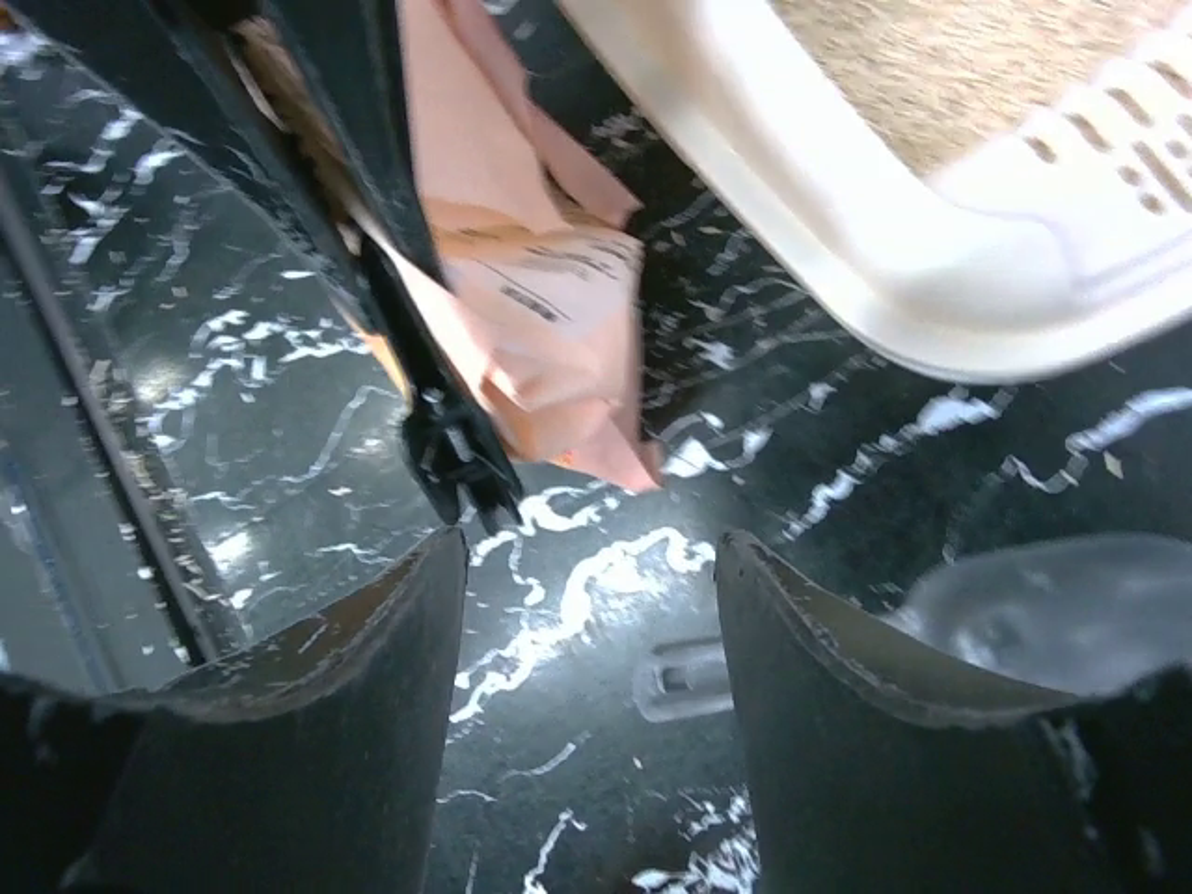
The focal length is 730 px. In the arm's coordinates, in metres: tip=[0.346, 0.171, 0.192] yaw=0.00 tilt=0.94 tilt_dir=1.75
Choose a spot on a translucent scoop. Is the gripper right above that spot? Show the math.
Translucent scoop: pixel (1083, 615)
Where the gripper would land: (697, 515)
Error right in the picture ≈ 0.151 m
Error up in the picture ≈ -0.039 m
Picture right, in the arm's axes = (cos(yaw), sin(yaw)) = (cos(0.00), sin(0.00)) = (1.000, 0.000)
Picture up, in the arm's axes = (-sin(yaw), cos(yaw)) = (0.000, 1.000)
Move = error right · picture right + error up · picture up = 0.151 · (1.000, 0.000) + (-0.039) · (0.000, 1.000) = (0.151, -0.039) m
Goal = tip + move = (0.346, 0.171) + (0.151, -0.039) = (0.497, 0.132) m
Length of the move = √(0.151² + (-0.039)²) = 0.156 m
Lined up (within 0.02 m)? 0.156 ≥ 0.02, so no
